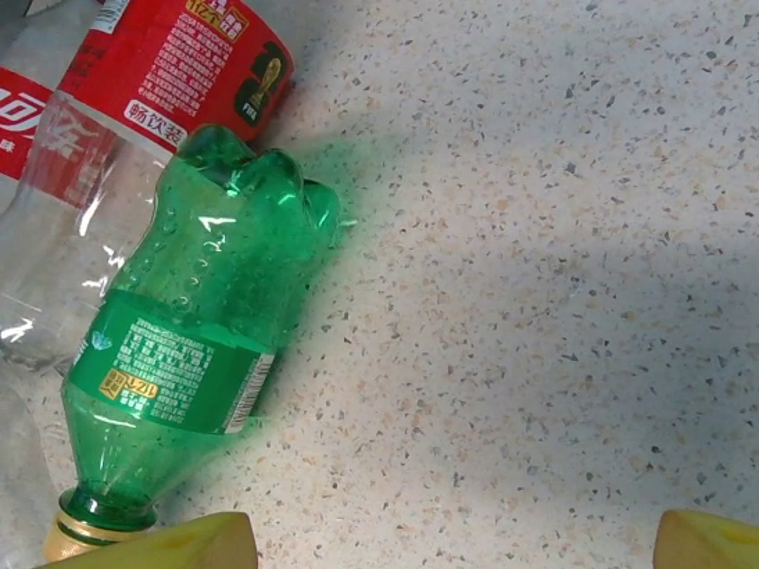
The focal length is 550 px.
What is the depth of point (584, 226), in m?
0.186
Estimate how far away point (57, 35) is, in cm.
26.3
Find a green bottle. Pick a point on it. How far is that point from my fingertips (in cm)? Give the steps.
Where the fingertips would meet: pixel (454, 540), depth ≈ 9.3 cm
Green bottle: pixel (193, 333), depth ≈ 17.6 cm
Forward = object depth - fingertip depth = 17.6 - 9.3 = 8.3 cm
Right of the fingertips ≈ -8.3 cm
Down from the fingertips ≈ -3.6 cm
Total distance = √(forward² + right² + down²) = √(8.3² + (-8.3)² + (-3.6)²) = 12.3 cm
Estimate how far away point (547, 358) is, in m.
0.180
